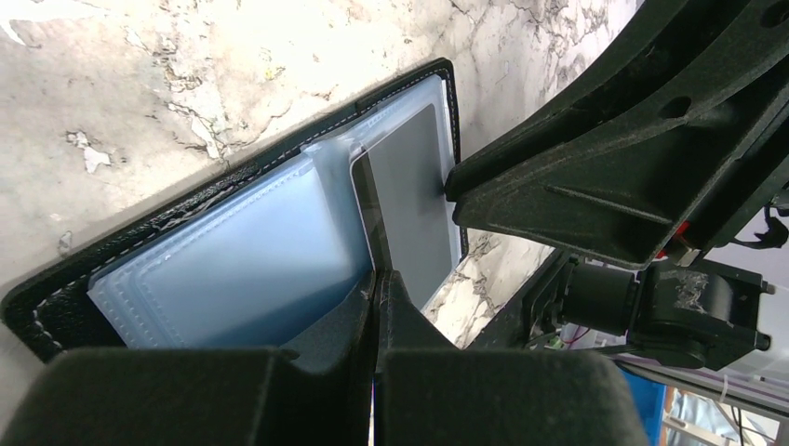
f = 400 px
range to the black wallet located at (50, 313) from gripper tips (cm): 9.4
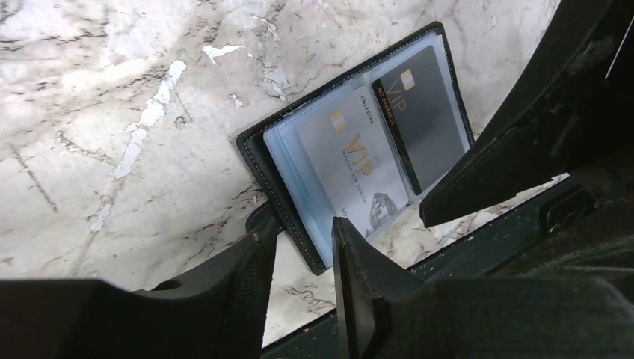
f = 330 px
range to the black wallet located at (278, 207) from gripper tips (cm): 4.1
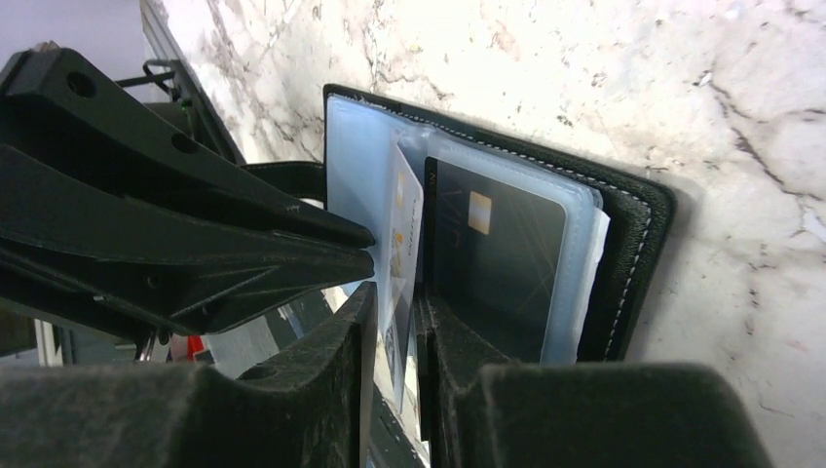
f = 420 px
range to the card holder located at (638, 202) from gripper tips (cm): 8.5
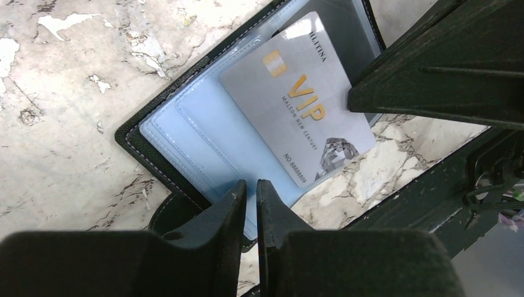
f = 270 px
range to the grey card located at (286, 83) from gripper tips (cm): 5.8
